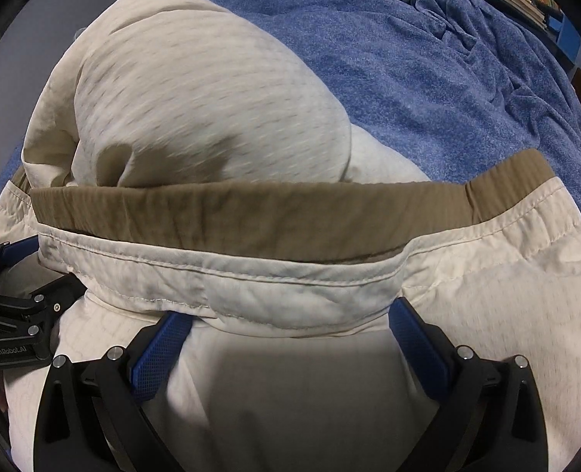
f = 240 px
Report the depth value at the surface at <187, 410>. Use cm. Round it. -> 8 cm
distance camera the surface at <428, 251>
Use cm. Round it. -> 10 cm
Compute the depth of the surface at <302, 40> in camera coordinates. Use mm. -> 253 mm
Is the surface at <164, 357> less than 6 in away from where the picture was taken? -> yes
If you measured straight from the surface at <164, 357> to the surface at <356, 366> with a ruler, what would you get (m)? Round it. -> 0.08 m
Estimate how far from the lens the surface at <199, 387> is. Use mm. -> 83 mm
